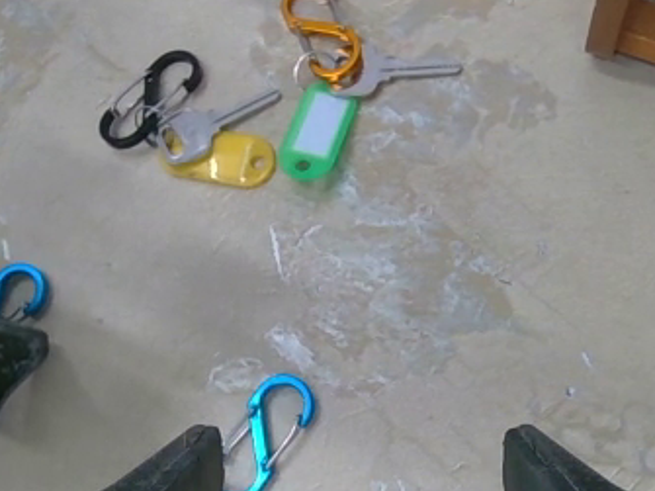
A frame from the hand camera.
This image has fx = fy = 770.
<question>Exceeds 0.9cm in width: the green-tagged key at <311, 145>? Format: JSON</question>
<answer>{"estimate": true}</answer>
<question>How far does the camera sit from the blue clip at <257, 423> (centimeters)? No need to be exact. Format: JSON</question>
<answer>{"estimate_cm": 28}</answer>
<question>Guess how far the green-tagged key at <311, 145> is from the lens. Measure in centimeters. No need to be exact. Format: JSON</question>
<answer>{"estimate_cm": 30}</answer>
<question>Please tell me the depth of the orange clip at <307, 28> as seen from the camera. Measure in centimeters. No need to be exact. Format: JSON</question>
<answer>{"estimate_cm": 31}</answer>
